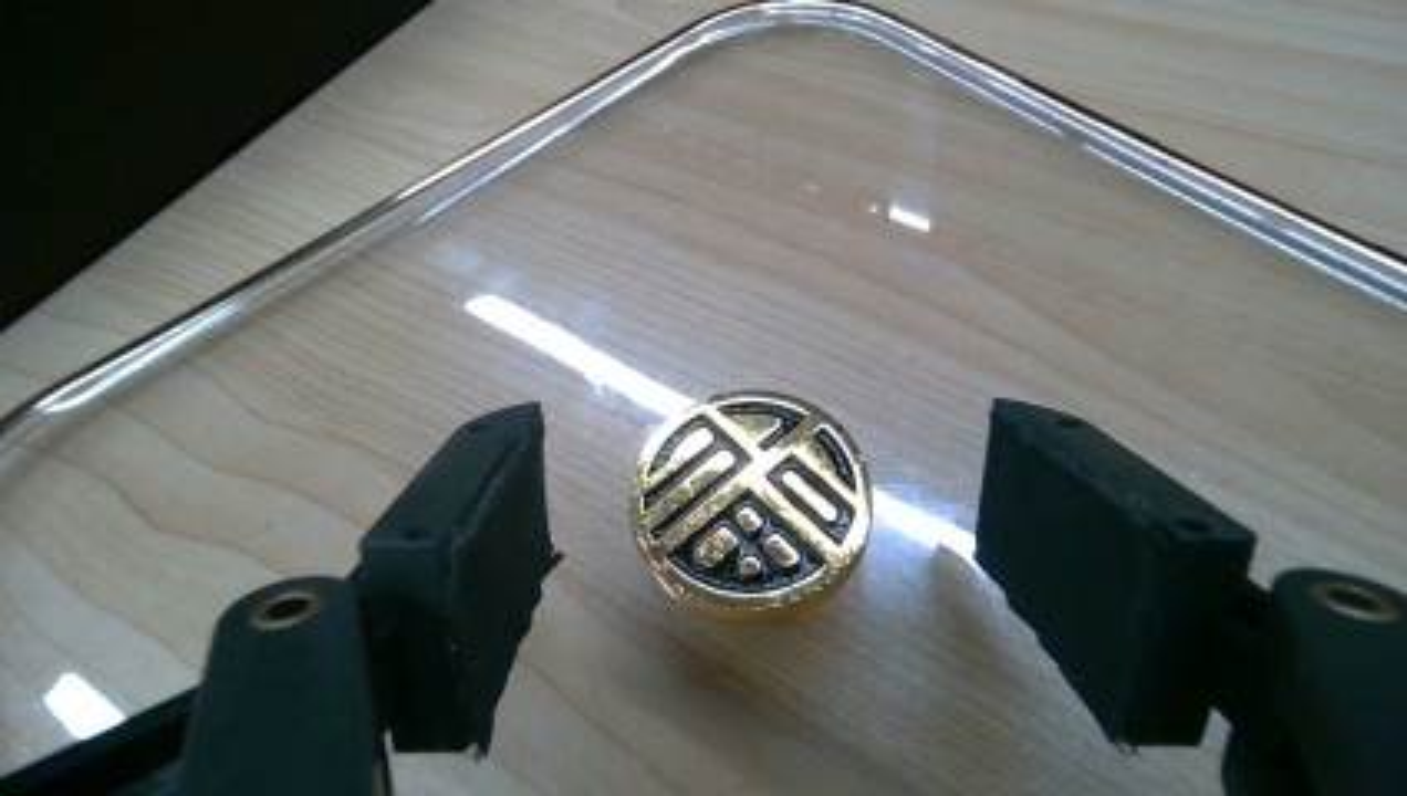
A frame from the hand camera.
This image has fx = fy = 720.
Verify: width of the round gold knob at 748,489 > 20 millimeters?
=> yep
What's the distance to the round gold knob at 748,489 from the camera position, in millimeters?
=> 101 millimeters
